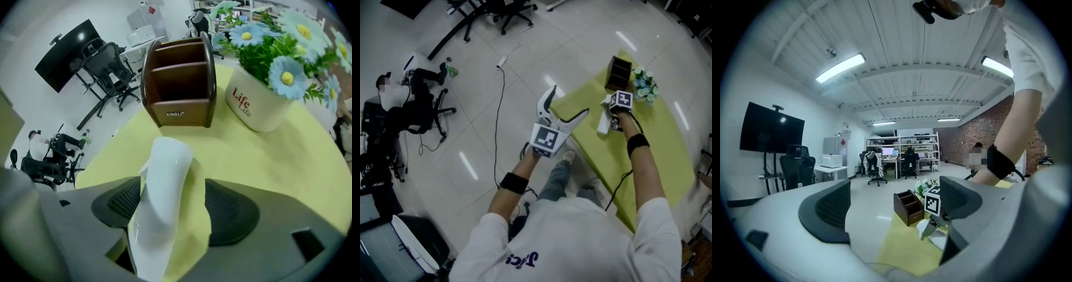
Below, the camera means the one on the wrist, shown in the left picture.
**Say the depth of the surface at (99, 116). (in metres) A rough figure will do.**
1.55 m

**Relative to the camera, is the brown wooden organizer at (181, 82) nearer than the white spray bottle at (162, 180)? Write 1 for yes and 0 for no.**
0

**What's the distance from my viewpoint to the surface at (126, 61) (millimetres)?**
1017 mm

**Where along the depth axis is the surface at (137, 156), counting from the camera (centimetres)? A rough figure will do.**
16 cm

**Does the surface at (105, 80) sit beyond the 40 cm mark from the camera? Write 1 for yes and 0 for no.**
1

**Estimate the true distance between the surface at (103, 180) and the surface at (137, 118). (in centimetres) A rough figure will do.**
16 cm

